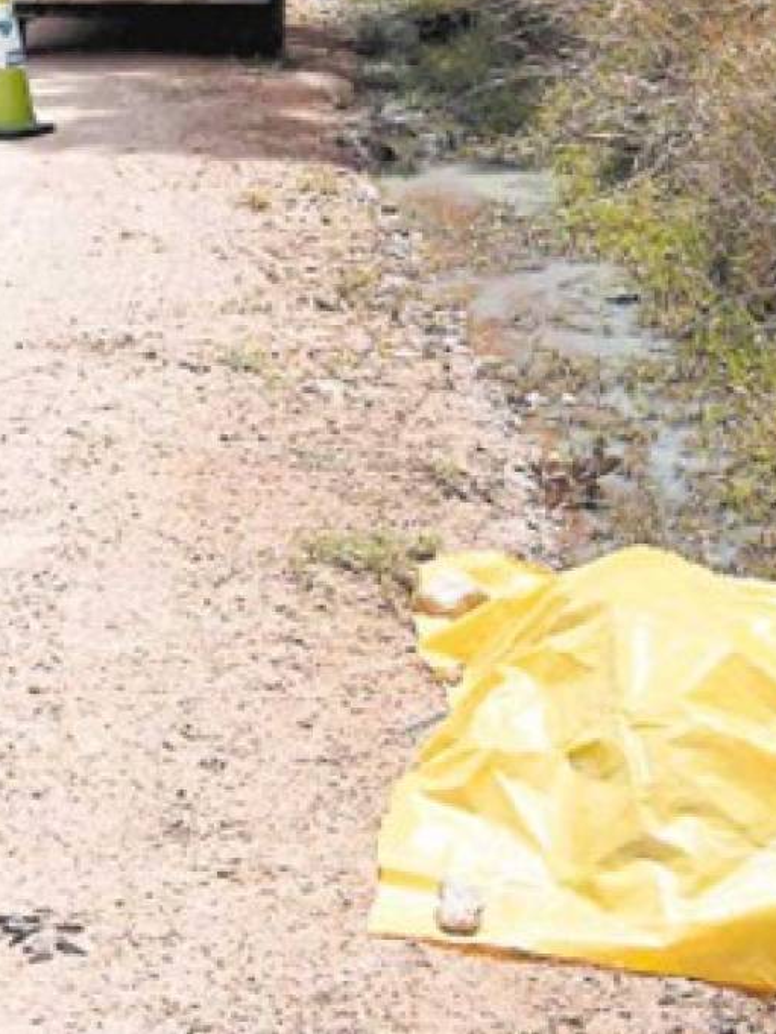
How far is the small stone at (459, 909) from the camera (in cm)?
365.2
